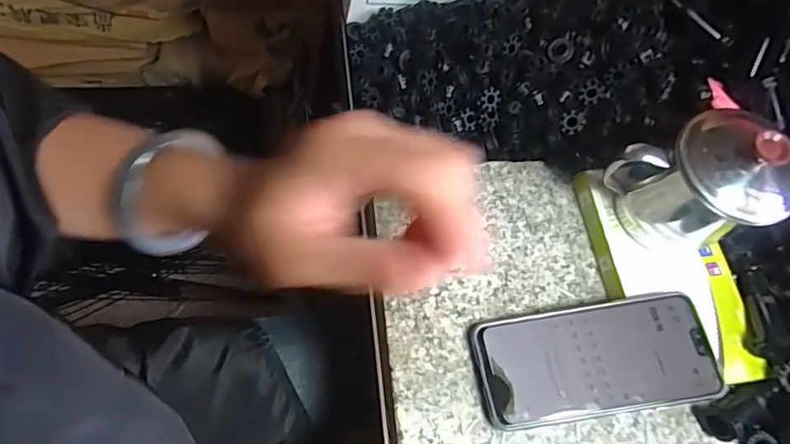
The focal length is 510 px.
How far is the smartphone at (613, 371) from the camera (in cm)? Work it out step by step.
Opposite edges: (477, 381), (710, 347)
Real span across the line of sight ~ 16.6 cm
Span in the image = sqrt((710 - 477)**2 + (381 - 347)**2) = 235 px
Distance from the camera = focal length * real span / span in the image = 510 * 16.6 / 235 = 36.0 cm
